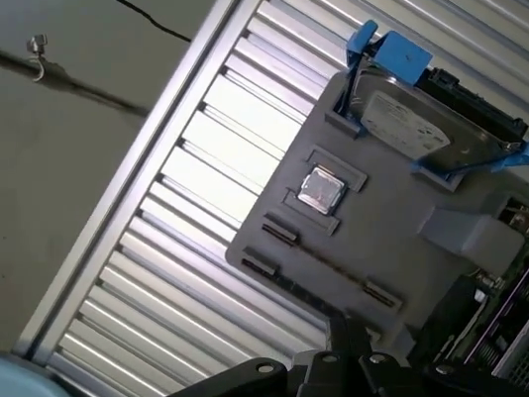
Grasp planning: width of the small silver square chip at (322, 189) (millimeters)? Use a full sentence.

To fit around the small silver square chip at (322, 189), the fingers should spread 36 mm.

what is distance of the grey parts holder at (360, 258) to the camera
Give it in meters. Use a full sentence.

Measured from the camera, the grey parts holder at (360, 258) is 0.359 m away.

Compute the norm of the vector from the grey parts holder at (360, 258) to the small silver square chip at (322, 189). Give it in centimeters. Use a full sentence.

The grey parts holder at (360, 258) and the small silver square chip at (322, 189) sit about 7.3 cm from each other.

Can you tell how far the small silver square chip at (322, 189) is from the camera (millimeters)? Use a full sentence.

In camera coordinates, the small silver square chip at (322, 189) has a depth of 346 mm.

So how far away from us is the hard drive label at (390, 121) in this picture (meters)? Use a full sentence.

The hard drive label at (390, 121) sits 0.276 m from the camera.

